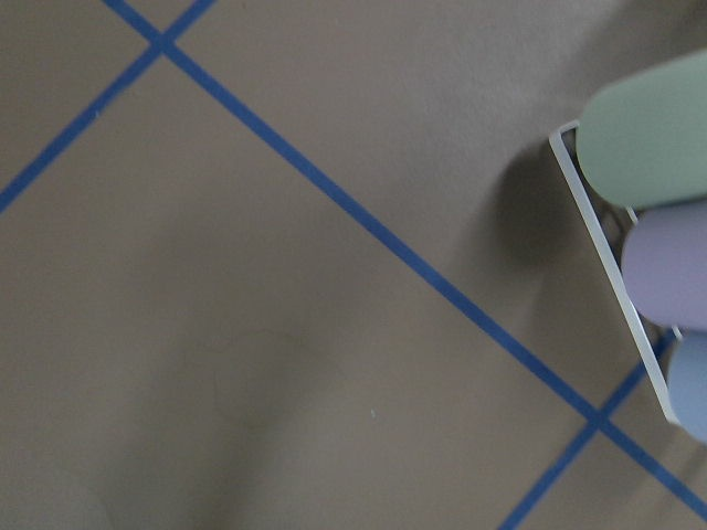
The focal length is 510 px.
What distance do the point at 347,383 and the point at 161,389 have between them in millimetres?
121

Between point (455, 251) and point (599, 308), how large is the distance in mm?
109

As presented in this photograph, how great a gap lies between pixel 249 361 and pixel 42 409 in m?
0.13

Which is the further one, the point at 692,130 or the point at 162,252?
the point at 162,252

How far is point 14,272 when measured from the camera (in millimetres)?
327

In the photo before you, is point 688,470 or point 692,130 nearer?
point 692,130

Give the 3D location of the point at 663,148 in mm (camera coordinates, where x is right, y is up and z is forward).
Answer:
(150, 56, 247)

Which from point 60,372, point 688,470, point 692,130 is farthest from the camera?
point 688,470

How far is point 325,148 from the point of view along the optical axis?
1.131 feet

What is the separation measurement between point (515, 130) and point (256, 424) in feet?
0.87

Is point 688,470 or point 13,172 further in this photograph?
point 688,470

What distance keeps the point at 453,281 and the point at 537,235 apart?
6.7 cm

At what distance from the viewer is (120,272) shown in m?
0.33

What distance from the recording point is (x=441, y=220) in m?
0.35

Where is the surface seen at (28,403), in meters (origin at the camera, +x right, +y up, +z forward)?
(-0.208, -0.090, 0.324)

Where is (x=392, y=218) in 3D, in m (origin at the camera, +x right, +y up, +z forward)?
(0.026, 0.031, 0.346)

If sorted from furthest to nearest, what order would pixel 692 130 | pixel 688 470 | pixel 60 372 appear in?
pixel 688 470, pixel 60 372, pixel 692 130

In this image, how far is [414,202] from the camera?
34.8cm

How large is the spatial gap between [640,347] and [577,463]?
0.299ft

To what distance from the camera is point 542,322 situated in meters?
0.35

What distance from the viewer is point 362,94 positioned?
13.69 inches

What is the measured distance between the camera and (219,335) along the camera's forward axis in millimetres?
335

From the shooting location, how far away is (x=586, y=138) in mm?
284
